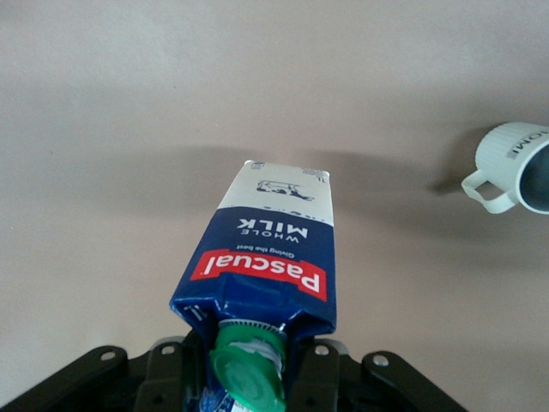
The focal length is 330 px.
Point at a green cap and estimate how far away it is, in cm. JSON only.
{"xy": [246, 373], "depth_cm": 11.2}
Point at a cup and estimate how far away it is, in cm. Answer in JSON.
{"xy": [511, 158], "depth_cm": 33.5}
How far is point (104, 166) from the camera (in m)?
0.46
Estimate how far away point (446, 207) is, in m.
0.44
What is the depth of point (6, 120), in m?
0.45
